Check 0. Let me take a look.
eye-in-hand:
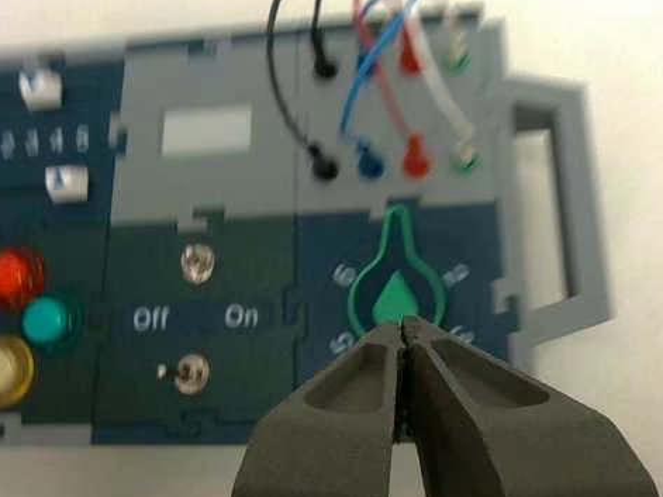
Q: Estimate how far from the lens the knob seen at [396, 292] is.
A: 26.7 centimeters
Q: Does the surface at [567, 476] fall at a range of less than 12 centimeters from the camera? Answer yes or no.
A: Yes
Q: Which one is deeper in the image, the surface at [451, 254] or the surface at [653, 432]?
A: The surface at [653, 432]
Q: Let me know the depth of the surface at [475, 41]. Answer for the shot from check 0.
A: 30.7 centimeters
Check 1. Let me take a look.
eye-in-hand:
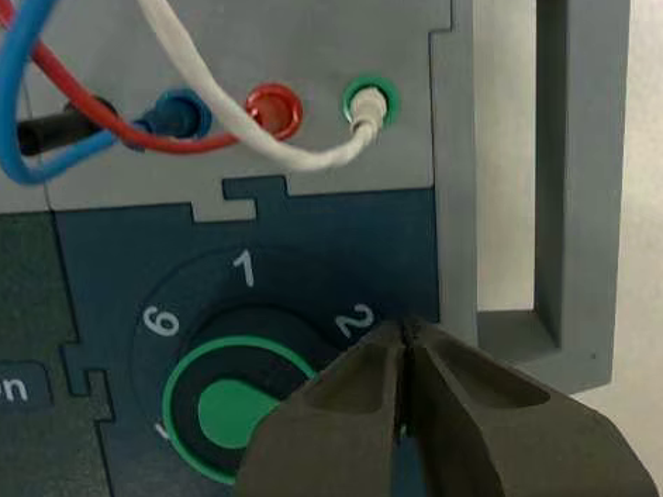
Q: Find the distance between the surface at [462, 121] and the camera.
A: 14.5 centimeters
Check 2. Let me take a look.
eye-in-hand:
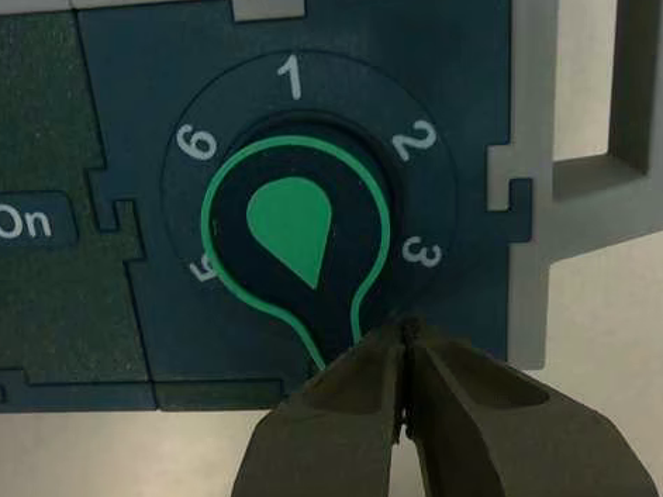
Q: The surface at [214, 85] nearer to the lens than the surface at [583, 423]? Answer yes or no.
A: No
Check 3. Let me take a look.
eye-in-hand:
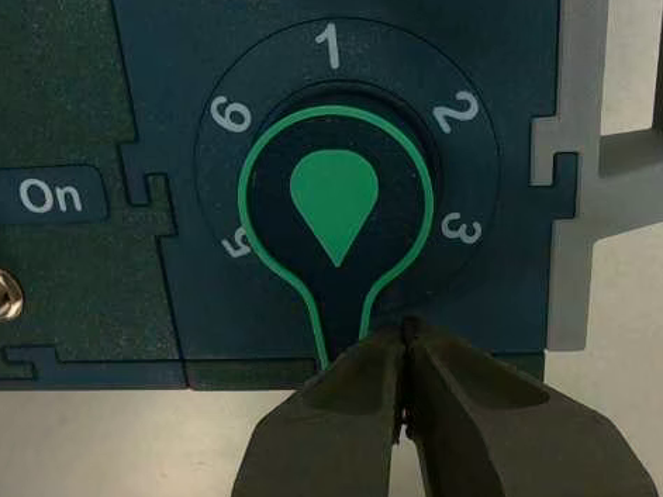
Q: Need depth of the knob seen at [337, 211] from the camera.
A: 12.6 centimeters
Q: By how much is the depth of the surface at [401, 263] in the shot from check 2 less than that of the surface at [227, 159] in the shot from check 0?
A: 16.4 centimeters
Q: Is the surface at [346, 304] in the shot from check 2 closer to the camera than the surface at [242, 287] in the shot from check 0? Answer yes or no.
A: Yes
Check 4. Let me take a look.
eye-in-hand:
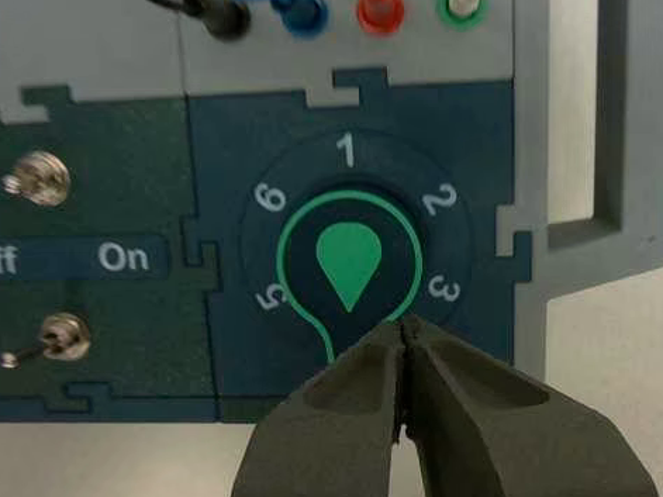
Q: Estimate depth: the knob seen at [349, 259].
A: 16.8 centimeters
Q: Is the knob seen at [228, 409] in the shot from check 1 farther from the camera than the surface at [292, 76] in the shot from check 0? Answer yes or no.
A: No
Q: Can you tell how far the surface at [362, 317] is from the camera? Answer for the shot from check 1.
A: 16.2 centimeters
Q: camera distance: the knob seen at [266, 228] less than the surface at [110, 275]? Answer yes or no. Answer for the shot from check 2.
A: Yes
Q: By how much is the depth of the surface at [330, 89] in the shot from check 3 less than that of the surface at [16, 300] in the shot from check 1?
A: 3.2 centimeters
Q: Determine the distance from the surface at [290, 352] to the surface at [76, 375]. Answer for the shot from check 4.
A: 7.6 centimeters
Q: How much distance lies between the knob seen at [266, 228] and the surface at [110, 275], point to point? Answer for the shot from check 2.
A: 5.6 centimeters
